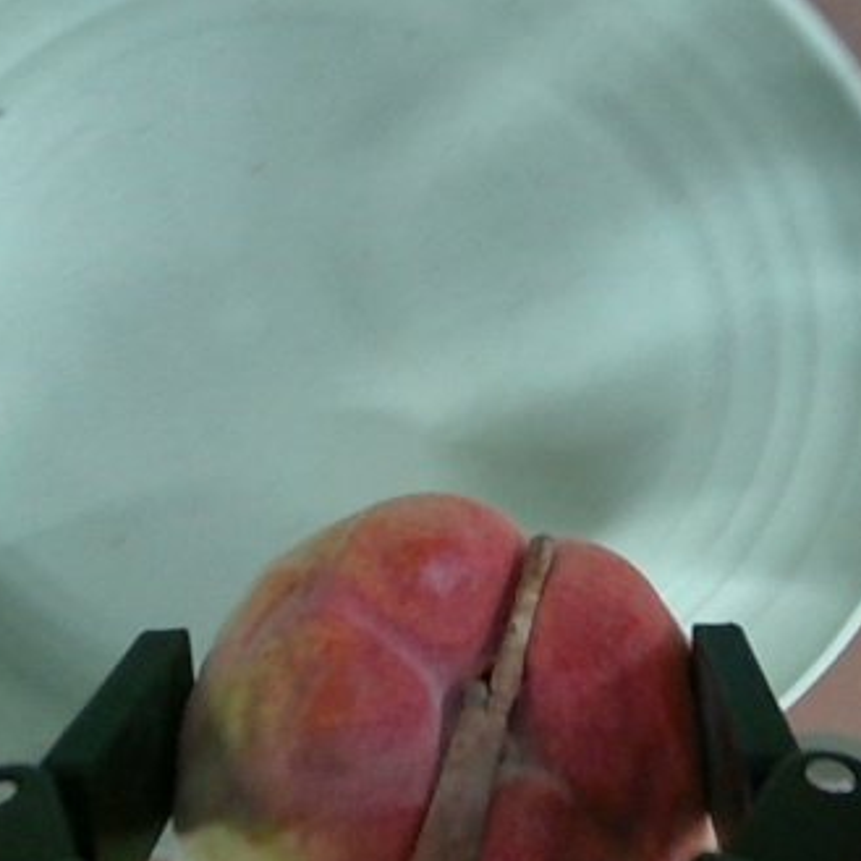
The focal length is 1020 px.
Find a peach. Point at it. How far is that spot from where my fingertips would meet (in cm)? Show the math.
Where the fingertips would meet: at (442, 660), depth ≈ 16.4 cm
Peach: at (341, 718), depth ≈ 11.9 cm
Forward = object depth − fingertip depth = 11.9 − 16.4 = -4.5 cm
Right of the fingertips ≈ -0.9 cm
Down from the fingertips ≈ -0.9 cm
Distance = √(forward² + right² + down²) = √((-4.5)² + (-0.9)² + (-0.9)²) = 4.7 cm
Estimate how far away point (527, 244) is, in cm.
18.1
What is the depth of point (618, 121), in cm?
17.0
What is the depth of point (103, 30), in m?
0.16
